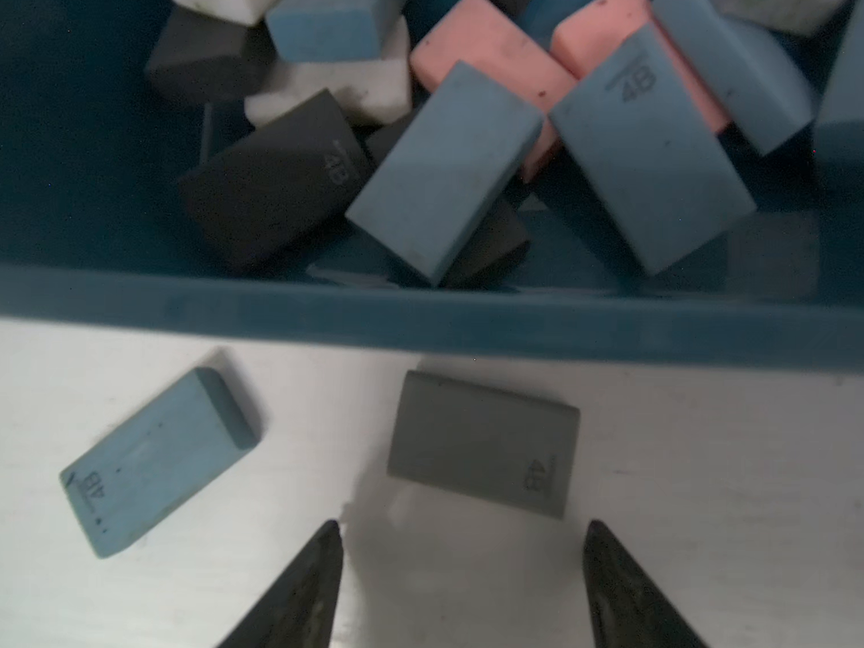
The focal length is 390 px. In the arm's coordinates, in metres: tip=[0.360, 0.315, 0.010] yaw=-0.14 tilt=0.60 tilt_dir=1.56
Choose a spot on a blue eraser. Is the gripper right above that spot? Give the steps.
Blue eraser: pixel (644, 148)
Going straight down, the gripper lands at: (459, 538)
Offset right in the picture: about 0.042 m
Offset up in the picture: about 0.085 m
Picture right, in the arm's axes = (cos(yaw), sin(yaw)) = (cos(-0.14), sin(-0.14)) = (0.990, -0.140)
Picture up, in the arm's axes = (-sin(yaw), cos(yaw)) = (0.140, 0.990)
Move = offset right * picture right + offset up * picture up = 0.042 * (0.990, -0.140) + 0.085 * (0.140, 0.990) = (0.053, 0.078) m
New position = tip + move = (0.360, 0.315) + (0.053, 0.078) = (0.413, 0.393) m
Length of the move = sqrt(0.053^2 + 0.078^2) = 0.094 m
Lined up (within 0.02 m)? 0.094 >= 0.02, so no
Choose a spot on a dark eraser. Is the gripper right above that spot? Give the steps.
Dark eraser: pixel (286, 179)
Going straight down, the gripper lands at: (459, 538)
Offset right in the picture: about -0.042 m
Offset up in the picture: about 0.083 m
Picture right, in the arm's axes = (cos(yaw), sin(yaw)) = (cos(-0.14), sin(-0.14)) = (0.990, -0.140)
Picture up, in the arm's axes = (-sin(yaw), cos(yaw)) = (0.140, 0.990)
Move = offset right * picture right + offset up * picture up = -0.042 * (0.990, -0.140) + 0.083 * (0.140, 0.990) = (-0.030, 0.088) m
New position = tip + move = (0.360, 0.315) + (-0.030, 0.088) = (0.330, 0.403) m
Length of the move = sqrt((-0.030)^2 + 0.088^2) = 0.093 m
Lined up (within 0.02 m)? 0.093 >= 0.02, so no
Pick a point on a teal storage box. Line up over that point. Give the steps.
Teal storage box: pixel (49, 153)
Going straight down, the gripper lands at: (459, 538)
Offset right in the picture: about -0.082 m
Offset up in the picture: about 0.079 m
Picture right, in the arm's axes = (cos(yaw), sin(yaw)) = (cos(-0.14), sin(-0.14)) = (0.990, -0.140)
Picture up, in the arm's axes = (-sin(yaw), cos(yaw)) = (0.140, 0.990)
Move = offset right * picture right + offset up * picture up = -0.082 * (0.990, -0.140) + 0.079 * (0.140, 0.990) = (-0.070, 0.090) m
New position = tip + move = (0.360, 0.315) + (-0.070, 0.090) = (0.290, 0.405) m
Length of the move = sqrt((-0.070)^2 + 0.090^2) = 0.114 m
Lined up before the move (within 0.02 m)? 0.114 >= 0.02, so no
